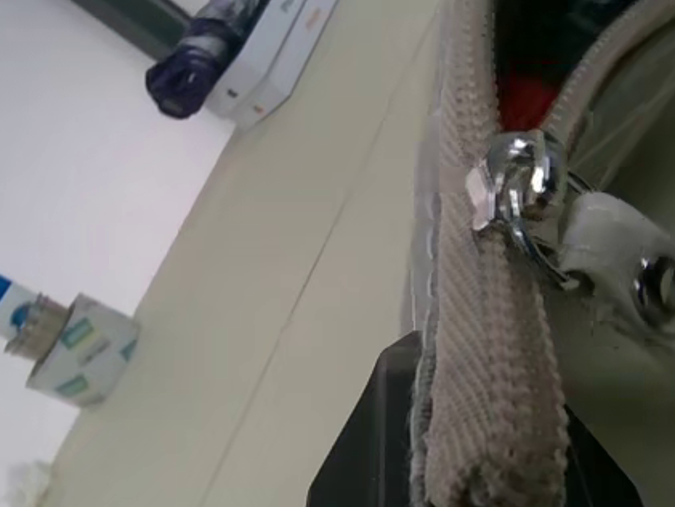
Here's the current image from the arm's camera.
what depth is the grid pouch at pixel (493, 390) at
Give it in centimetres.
Approximately 5.7cm.

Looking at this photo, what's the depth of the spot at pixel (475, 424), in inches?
Approximately 2.2in.

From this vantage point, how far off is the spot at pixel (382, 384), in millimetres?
Approximately 73mm.

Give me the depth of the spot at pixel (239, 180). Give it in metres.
Approximately 0.573m.

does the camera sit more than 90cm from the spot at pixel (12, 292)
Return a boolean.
False

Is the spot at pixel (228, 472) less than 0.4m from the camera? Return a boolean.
True

